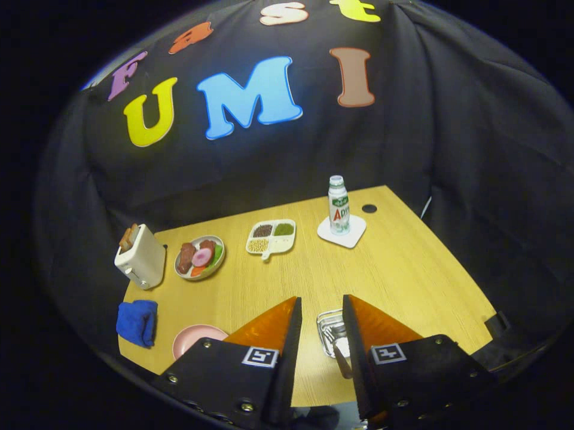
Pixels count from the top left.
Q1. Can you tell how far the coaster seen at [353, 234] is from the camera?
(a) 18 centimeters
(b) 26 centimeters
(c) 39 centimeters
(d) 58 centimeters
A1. d

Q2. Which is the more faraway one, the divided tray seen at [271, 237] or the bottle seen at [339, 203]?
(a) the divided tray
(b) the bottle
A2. a

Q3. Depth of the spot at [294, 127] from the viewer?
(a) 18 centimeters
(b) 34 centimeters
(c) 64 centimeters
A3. c

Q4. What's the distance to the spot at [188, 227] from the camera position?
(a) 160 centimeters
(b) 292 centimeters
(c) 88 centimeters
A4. c

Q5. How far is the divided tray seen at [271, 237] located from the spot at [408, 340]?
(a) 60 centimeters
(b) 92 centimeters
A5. a

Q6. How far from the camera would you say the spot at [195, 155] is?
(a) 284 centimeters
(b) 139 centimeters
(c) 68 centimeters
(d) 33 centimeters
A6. c

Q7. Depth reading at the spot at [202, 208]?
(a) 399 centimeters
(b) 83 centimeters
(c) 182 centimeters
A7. b

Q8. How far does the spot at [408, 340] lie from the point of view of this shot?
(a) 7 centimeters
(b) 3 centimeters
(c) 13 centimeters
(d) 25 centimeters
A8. a

